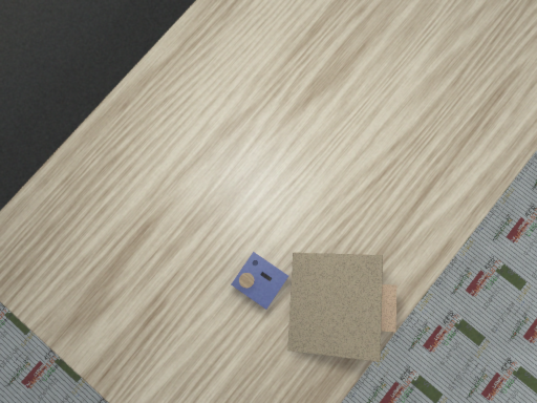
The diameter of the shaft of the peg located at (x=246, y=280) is 2 cm.
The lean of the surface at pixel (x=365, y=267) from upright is 65°.
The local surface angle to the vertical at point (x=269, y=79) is 90°.
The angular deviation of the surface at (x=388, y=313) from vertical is 90°.
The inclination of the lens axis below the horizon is 80°.
